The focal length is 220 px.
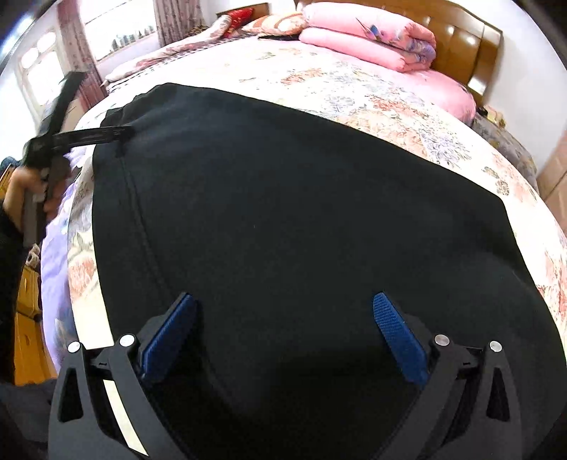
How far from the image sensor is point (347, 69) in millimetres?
343

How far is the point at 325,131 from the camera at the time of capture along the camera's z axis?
185 mm

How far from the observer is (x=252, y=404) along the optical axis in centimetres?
8.7

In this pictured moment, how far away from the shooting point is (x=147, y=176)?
0.183 meters

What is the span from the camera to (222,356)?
10.2cm

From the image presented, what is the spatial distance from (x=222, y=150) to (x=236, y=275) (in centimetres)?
12.9

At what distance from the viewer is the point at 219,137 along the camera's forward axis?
8.22 inches

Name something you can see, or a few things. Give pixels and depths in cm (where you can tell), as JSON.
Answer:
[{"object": "folded pink quilt", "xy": [372, 35]}, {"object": "floral blanket", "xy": [390, 106], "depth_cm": 25.6}, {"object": "bed", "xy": [408, 117], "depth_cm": 24.2}, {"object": "wooden headboard", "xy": [461, 39]}]

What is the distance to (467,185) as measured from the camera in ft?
0.441

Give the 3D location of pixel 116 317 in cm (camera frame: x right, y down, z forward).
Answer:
(-11.1, 5.5, 10.6)

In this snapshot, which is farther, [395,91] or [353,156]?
[395,91]

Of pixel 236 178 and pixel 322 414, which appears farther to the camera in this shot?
pixel 236 178

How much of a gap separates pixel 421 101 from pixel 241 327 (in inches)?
17.04

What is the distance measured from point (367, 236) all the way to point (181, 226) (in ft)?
0.429

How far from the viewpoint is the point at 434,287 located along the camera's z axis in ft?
0.378

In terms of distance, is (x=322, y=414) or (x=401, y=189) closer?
(x=322, y=414)

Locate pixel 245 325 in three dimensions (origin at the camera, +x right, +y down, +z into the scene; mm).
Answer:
(-21, 49, 112)

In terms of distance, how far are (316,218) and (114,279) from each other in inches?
6.06
